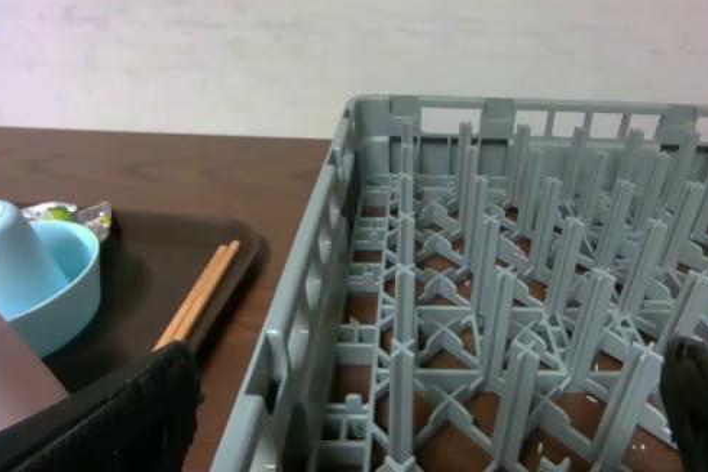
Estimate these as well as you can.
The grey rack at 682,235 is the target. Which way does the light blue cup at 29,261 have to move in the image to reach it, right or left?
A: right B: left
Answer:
A
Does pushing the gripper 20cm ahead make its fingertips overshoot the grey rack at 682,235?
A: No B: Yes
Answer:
A
